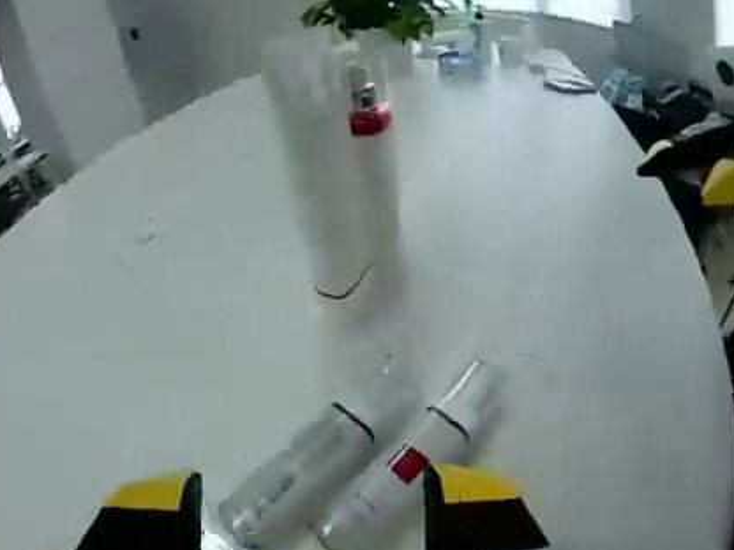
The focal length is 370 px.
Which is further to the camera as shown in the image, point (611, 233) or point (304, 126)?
point (611, 233)

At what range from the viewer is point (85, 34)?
1.566 meters

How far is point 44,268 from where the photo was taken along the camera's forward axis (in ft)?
1.253

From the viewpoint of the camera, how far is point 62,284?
34.3 centimetres

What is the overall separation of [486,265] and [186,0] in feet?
10.457

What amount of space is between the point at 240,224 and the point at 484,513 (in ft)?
1.187

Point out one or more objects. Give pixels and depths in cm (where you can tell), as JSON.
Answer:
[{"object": "dark band", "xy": [355, 420]}, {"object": "tall frosted clear cylindrical bottle", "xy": [320, 175]}, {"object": "round white table", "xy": [78, 371], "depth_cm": 24.1}, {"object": "shorter red-capped white bottle", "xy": [371, 184], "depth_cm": 22.4}]

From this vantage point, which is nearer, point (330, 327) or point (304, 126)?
point (304, 126)

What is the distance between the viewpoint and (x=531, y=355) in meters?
0.224

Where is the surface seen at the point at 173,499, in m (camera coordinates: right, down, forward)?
(-0.047, 0.057, 0.073)

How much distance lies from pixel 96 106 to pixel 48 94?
397 mm

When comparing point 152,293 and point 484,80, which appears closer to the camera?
point 152,293

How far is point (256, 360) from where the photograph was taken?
241 mm

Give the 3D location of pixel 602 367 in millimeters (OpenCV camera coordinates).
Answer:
(161, 57, 209)

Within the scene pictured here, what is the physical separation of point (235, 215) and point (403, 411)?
29.8 cm

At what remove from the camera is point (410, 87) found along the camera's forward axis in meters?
0.751

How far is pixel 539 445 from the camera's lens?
17.8 centimetres

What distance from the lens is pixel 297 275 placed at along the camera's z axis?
0.304 meters
